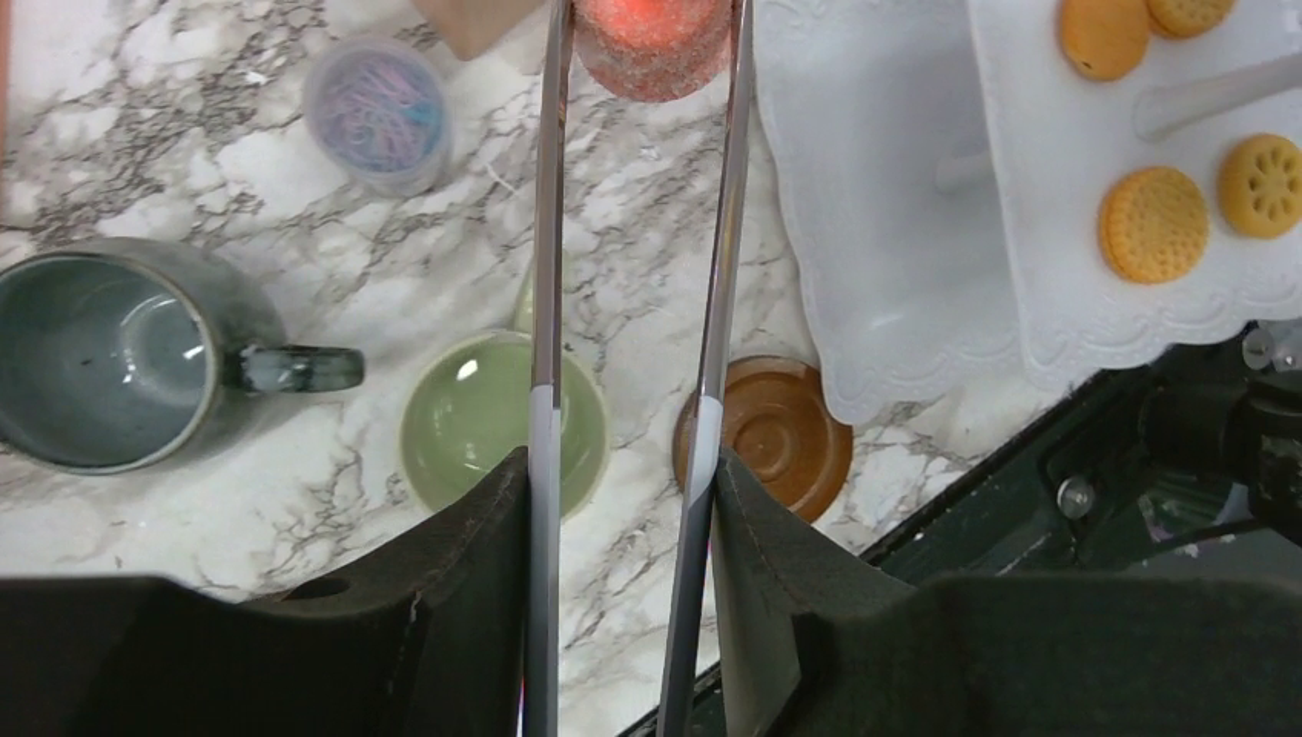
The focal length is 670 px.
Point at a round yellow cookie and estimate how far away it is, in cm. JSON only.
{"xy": [1259, 183], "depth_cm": 28.4}
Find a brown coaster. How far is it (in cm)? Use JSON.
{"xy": [793, 444], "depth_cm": 39.1}
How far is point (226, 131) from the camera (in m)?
0.309
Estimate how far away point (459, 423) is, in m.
0.330
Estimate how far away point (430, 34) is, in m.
0.325
